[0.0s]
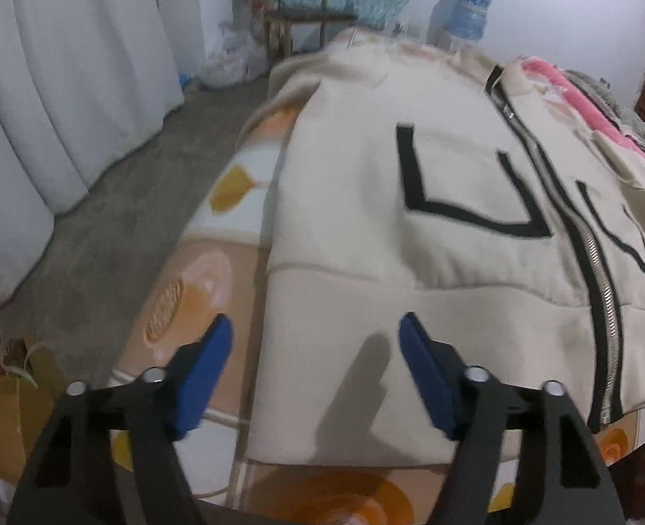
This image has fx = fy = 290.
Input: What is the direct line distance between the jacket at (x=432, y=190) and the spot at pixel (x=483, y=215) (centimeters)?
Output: Approx. 4.3 centimeters
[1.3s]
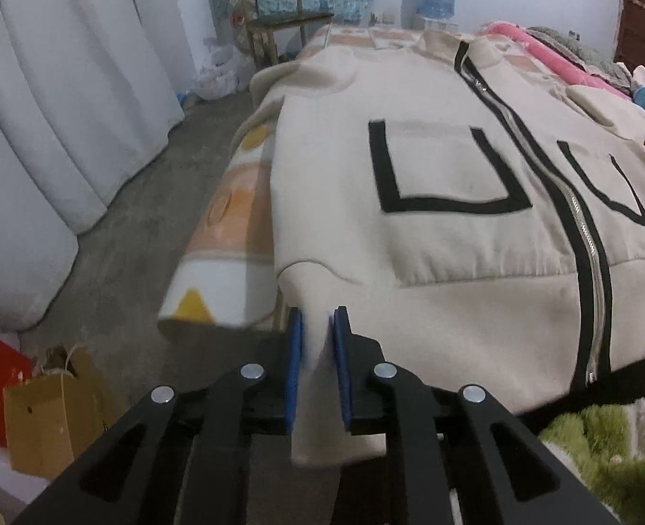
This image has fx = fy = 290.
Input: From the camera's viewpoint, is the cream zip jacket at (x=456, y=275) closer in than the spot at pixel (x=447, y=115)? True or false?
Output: True
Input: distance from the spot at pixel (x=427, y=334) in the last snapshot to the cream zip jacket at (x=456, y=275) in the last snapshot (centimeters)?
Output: Approx. 4.2 centimeters
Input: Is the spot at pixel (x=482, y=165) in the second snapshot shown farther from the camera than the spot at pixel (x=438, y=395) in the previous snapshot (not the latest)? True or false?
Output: True
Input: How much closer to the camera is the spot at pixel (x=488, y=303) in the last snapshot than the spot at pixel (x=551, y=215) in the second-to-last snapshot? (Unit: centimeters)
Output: 5.2 centimeters
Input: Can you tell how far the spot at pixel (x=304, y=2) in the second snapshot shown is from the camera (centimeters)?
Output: Approx. 140.9 centimeters
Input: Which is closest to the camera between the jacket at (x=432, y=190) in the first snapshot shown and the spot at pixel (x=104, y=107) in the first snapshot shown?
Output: The jacket at (x=432, y=190) in the first snapshot shown
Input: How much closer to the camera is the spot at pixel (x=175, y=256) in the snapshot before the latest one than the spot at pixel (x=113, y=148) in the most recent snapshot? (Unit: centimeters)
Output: 73.0 centimeters
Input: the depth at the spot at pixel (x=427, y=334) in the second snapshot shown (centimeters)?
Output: Approx. 13.9 centimeters
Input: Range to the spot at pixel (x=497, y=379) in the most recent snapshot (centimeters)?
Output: Approx. 11.9 centimeters
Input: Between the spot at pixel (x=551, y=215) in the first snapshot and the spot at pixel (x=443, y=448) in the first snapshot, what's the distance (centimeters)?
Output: Approx. 21.3 centimeters
